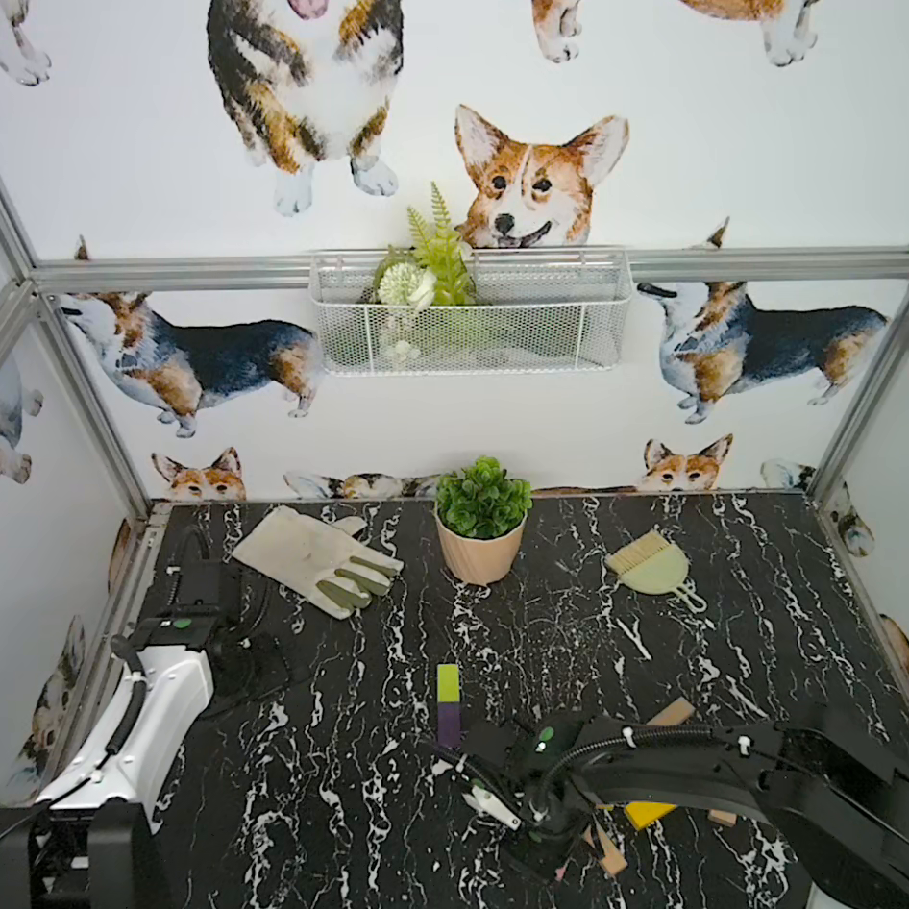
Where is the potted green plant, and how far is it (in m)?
(481, 511), 1.036 m
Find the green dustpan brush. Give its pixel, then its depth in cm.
(656, 565), 114.5 cm
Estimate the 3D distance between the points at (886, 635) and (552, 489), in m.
0.577
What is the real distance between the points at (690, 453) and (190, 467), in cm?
84.9
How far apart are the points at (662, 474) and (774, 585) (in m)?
0.271
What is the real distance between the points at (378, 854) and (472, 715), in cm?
21.7
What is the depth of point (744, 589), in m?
1.121
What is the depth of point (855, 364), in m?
1.087
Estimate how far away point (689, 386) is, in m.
1.125
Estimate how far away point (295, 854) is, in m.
0.864
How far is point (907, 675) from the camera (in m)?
1.071
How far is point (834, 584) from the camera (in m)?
1.120
